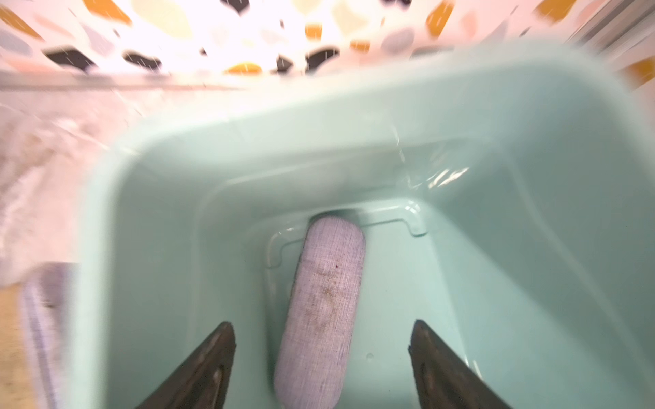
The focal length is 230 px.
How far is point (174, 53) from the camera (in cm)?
30.5
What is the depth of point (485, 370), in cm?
19.8
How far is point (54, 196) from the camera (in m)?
0.275
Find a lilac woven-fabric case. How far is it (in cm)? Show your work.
Position in the image: (315, 348)
Edges: (289, 308), (354, 321)
Apparent span = √((354 − 289)² + (321 − 308)²) = 66 px
True span ≈ 5.9 cm
Distance = focal length × true span ÷ apparent span = 230 × 5.9 ÷ 66 = 20.6 cm
